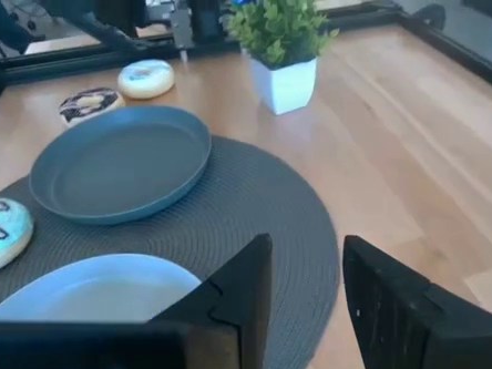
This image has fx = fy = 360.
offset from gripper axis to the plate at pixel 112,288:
Left by 14.6 cm and down by 11.6 cm
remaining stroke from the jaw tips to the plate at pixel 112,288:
15.6 cm
